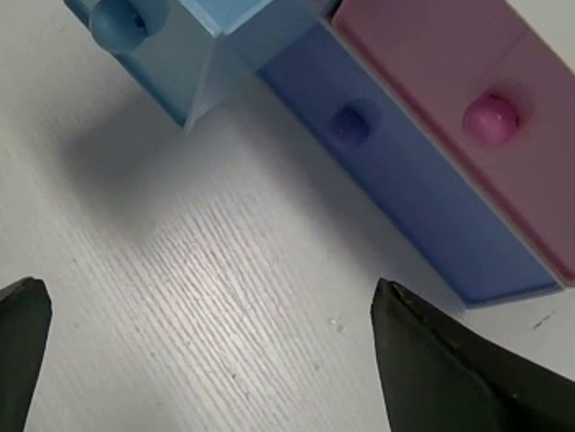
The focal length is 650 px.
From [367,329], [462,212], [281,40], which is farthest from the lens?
[367,329]

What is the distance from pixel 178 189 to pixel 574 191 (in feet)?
0.595

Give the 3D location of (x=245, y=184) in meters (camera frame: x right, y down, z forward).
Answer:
(-0.022, -0.016, 0.337)

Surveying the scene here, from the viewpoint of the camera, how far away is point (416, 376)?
11.9 centimetres

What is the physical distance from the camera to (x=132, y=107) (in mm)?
331

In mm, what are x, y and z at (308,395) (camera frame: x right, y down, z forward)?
(10, 88, 316)

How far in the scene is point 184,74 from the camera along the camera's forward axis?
0.691ft

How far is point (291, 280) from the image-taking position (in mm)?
329

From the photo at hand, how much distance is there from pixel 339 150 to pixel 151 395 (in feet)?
0.514

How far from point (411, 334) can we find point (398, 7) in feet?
0.513

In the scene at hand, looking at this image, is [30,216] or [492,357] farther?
[30,216]

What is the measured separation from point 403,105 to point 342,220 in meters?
0.087

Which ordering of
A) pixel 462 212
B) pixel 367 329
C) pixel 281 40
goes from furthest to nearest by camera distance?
pixel 367 329
pixel 462 212
pixel 281 40

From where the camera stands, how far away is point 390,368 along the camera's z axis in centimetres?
13.9

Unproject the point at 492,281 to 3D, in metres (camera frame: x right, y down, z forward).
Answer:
(0.097, 0.031, 0.314)

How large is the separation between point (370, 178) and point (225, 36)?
169mm

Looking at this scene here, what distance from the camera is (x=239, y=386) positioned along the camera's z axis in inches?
12.11

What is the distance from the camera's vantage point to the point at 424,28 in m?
0.240

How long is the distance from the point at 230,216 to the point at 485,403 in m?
0.250

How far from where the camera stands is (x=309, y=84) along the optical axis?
324 mm

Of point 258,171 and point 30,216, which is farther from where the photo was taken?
point 258,171

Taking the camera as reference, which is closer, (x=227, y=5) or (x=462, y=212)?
(x=227, y=5)

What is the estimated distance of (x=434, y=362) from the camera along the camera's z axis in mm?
109
